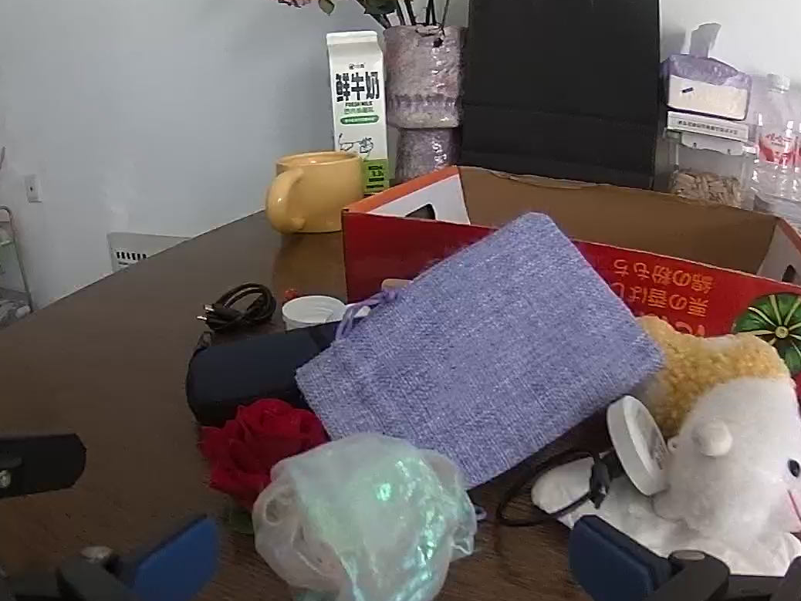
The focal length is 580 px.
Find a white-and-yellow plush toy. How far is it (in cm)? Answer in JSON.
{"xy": [738, 453], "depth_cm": 17.1}
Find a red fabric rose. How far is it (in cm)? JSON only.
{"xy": [263, 440], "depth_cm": 21.8}
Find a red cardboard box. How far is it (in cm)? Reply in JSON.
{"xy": [700, 282], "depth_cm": 28.6}
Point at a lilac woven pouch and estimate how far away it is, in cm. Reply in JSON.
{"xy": [475, 351], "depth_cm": 23.9}
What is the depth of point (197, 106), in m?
1.007
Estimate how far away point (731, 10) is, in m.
0.546
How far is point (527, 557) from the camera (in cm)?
20.4
